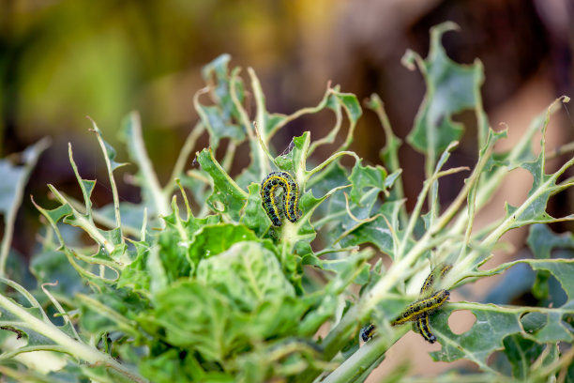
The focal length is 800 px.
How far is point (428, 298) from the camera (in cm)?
26.1
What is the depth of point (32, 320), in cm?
26.5
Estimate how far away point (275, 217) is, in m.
0.260
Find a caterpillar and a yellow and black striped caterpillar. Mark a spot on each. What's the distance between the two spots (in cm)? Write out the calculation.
Caterpillar: pixel (425, 291), depth ~ 26.9 cm
Yellow and black striped caterpillar: pixel (419, 308), depth ~ 26.3 cm
Difference across the image ~ 0.6 cm
Depth difference = 26.9 - 26.3 = 0.6 cm
Distance = sqrt(difference across the image**2 + depth difference**2) = sqrt(0.6**2 + 0.6**2) = 0.8 cm
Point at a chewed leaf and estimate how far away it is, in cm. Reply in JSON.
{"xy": [442, 94], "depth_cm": 36.8}
